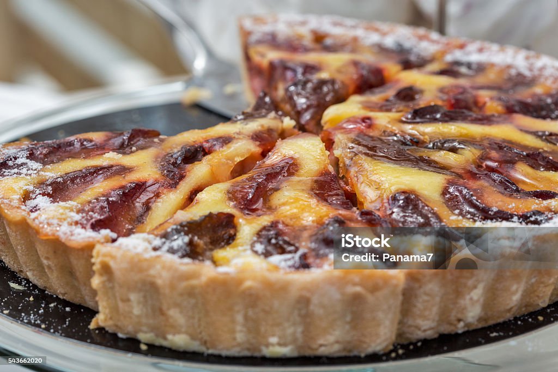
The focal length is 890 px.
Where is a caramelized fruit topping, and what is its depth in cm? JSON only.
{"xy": [483, 211], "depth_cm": 27.6}
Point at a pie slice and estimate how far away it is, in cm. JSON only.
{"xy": [251, 270], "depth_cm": 25.2}
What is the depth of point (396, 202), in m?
0.28
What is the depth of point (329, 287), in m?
0.25
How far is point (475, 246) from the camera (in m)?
0.26
